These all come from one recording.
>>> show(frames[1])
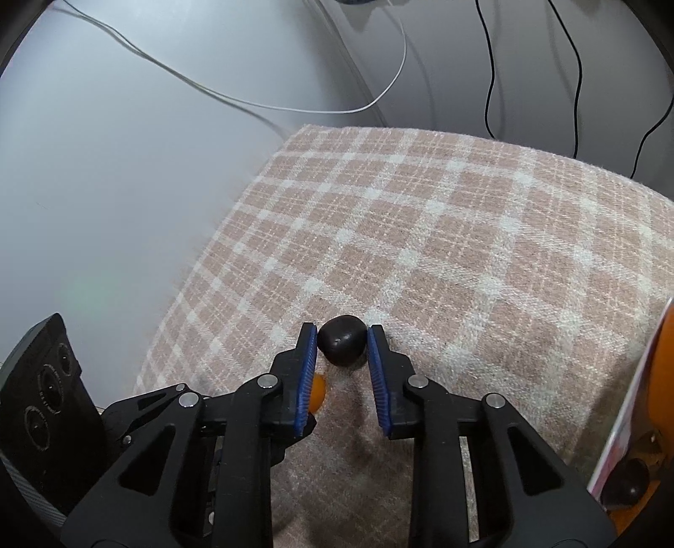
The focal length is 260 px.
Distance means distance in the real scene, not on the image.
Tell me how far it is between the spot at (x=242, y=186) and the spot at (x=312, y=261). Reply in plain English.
The vector from the spot at (x=242, y=186) to the spot at (x=312, y=261) has a length of 16.8 cm.
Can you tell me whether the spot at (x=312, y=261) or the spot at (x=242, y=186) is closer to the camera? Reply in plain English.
Between the spot at (x=312, y=261) and the spot at (x=242, y=186), the one closer to the camera is the spot at (x=312, y=261).
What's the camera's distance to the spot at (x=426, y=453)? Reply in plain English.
The distance from the camera to the spot at (x=426, y=453) is 4.8 cm.
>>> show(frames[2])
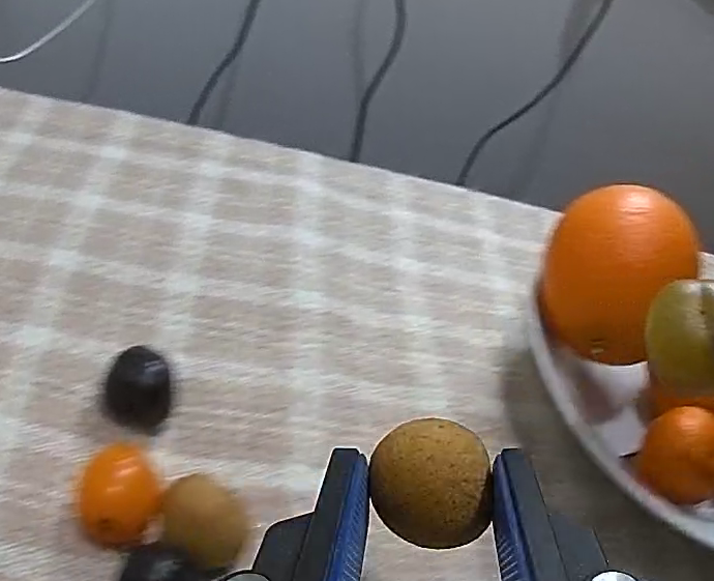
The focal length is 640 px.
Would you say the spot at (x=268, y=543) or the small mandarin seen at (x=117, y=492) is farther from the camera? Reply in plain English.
When the spot at (x=268, y=543) and the small mandarin seen at (x=117, y=492) are compared by camera distance, the farther is the small mandarin seen at (x=117, y=492).
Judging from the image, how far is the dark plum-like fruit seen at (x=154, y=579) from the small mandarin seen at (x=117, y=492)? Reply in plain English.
The 3D distance between the dark plum-like fruit seen at (x=154, y=579) and the small mandarin seen at (x=117, y=492) comes to 2.7 cm.
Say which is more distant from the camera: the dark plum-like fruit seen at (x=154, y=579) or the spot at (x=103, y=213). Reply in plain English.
Seen from the camera, of the dark plum-like fruit seen at (x=154, y=579) and the spot at (x=103, y=213) the further one is the spot at (x=103, y=213).
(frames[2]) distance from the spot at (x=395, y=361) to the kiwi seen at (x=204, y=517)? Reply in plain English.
The 3D distance between the spot at (x=395, y=361) and the kiwi seen at (x=204, y=517) comes to 11.0 cm.
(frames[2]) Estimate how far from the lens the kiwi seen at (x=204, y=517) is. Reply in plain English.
Seen from the camera, the kiwi seen at (x=204, y=517) lies at a depth of 15.5 cm.
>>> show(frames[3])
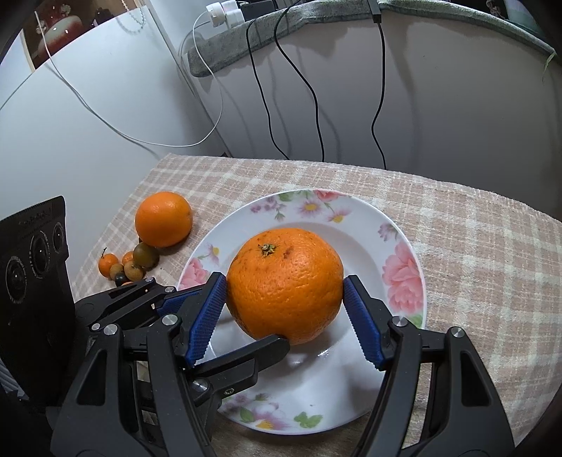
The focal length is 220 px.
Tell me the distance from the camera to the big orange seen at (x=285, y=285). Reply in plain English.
The photo places the big orange seen at (x=285, y=285) at a depth of 9.9 cm.
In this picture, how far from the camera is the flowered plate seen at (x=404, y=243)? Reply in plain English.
Looking through the camera, the flowered plate seen at (x=404, y=243) is about 12.3 cm away.
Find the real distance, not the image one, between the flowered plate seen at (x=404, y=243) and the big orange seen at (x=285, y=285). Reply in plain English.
The flowered plate seen at (x=404, y=243) and the big orange seen at (x=285, y=285) are 8.2 cm apart.
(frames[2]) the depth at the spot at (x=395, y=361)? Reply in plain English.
From where the picture was taken, the spot at (x=395, y=361) is about 24.4 cm away.
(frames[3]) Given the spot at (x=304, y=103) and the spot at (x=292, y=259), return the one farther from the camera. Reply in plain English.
Checking the spot at (x=304, y=103) against the spot at (x=292, y=259), the farther from the camera turns out to be the spot at (x=304, y=103).
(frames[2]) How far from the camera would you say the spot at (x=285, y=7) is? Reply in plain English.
Measured from the camera, the spot at (x=285, y=7) is 45.4 cm away.
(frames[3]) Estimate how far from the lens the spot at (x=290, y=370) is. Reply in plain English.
The z-distance from the camera to the spot at (x=290, y=370) is 12.0 cm.
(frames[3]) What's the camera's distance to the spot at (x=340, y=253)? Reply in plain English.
The range from the camera to the spot at (x=340, y=253) is 15.7 cm.
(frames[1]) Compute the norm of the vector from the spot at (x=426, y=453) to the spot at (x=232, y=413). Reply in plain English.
In the real scene, the spot at (x=426, y=453) and the spot at (x=232, y=413) are separated by 5.3 cm, point to point.
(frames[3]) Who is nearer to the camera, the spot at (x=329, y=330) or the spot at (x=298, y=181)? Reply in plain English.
Of the spot at (x=329, y=330) and the spot at (x=298, y=181), nearest the camera position is the spot at (x=329, y=330).
